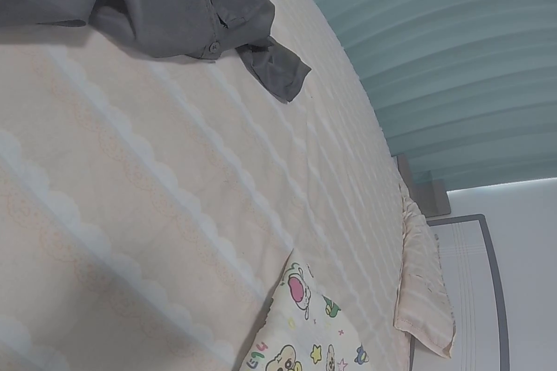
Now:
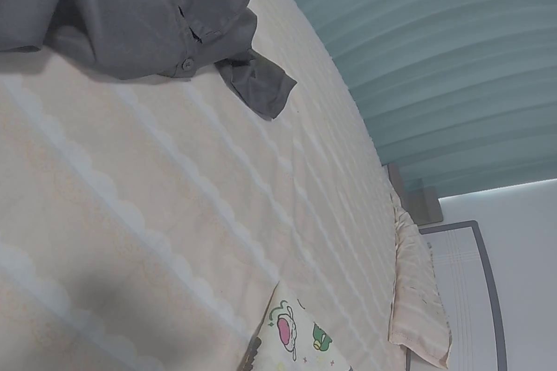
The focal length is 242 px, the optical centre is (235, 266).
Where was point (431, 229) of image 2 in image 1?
[439, 221]
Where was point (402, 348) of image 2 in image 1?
[407, 335]
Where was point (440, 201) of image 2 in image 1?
[448, 194]
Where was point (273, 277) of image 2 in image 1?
[288, 245]
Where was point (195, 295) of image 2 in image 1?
[219, 252]
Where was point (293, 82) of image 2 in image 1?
[308, 69]
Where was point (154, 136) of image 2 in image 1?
[184, 109]
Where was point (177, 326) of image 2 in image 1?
[203, 278]
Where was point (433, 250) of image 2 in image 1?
[440, 241]
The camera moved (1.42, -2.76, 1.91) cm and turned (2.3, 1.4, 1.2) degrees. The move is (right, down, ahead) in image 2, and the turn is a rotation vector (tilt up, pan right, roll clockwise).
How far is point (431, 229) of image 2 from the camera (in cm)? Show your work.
Match in image 1: (439, 221)
Lens distortion: too large to triangulate
Estimated depth ≈ 120.5 cm
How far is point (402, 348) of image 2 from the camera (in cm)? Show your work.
Match in image 1: (407, 335)
Lens distortion: too large to triangulate
Estimated depth ≈ 84.9 cm
